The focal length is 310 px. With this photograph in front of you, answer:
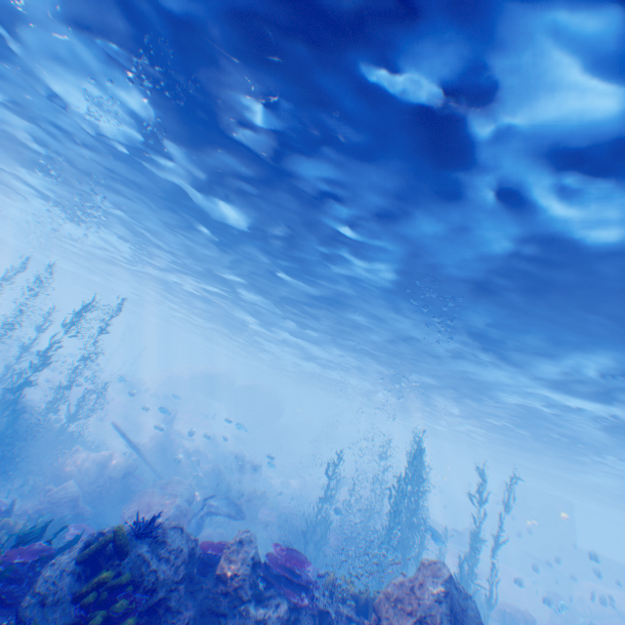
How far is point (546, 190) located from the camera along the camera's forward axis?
6918 millimetres

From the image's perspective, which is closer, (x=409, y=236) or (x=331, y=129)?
(x=331, y=129)

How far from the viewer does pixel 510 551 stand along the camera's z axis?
3769 centimetres

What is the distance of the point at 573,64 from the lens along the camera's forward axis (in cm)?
494

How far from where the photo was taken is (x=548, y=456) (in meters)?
29.9

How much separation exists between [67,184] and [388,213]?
57.4 ft

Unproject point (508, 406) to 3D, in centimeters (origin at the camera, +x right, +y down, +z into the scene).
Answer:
(1333, 642, 2128)

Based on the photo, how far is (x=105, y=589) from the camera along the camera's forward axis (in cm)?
504

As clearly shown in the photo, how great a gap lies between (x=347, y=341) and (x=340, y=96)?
17.0m

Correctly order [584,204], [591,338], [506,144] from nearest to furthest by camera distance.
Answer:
1. [506,144]
2. [584,204]
3. [591,338]

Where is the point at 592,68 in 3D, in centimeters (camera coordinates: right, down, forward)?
(439, -382, 490)

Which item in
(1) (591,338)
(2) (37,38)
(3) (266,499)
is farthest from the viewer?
(3) (266,499)

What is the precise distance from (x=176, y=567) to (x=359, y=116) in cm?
1009

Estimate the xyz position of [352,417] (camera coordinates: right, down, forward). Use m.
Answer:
(9.14, 24.27, 72.25)

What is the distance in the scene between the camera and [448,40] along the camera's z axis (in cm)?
527

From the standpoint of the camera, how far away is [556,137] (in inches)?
233

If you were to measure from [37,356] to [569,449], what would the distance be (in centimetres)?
4264

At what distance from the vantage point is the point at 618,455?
843 inches

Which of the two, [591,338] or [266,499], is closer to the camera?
[591,338]

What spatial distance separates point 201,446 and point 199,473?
41.9 ft

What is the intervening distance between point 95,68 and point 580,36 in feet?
37.1

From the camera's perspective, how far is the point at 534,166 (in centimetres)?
655

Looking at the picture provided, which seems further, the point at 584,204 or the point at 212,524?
the point at 212,524
